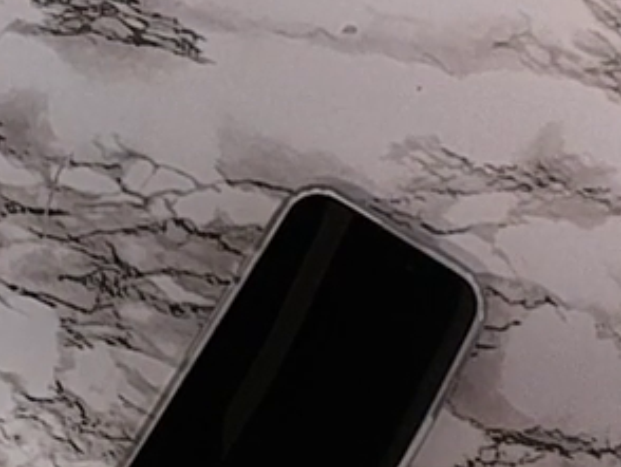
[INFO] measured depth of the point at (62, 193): 23.0 centimetres
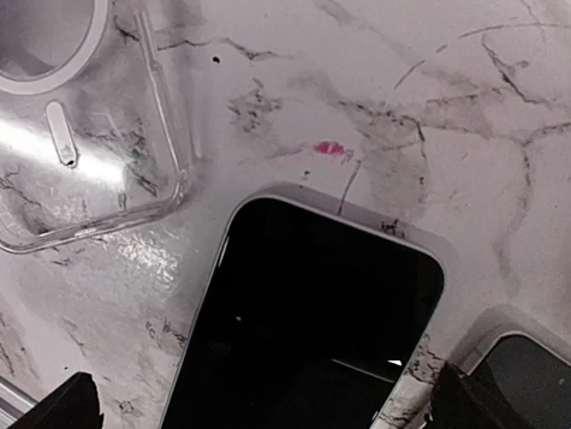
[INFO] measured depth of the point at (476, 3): 12.0 centimetres
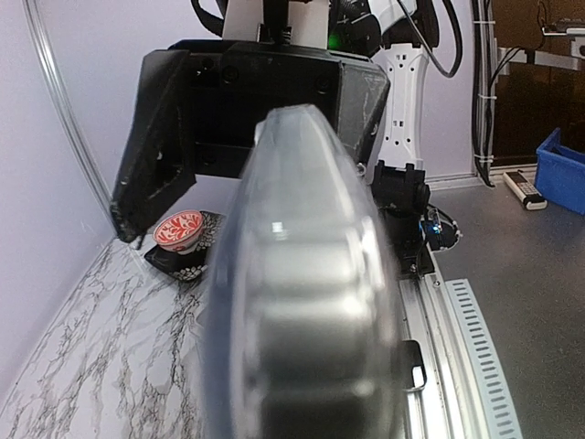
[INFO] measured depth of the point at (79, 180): 71.0 centimetres
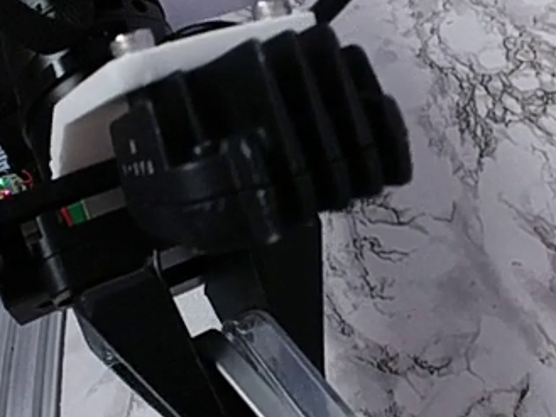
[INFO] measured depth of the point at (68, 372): 33.7 centimetres
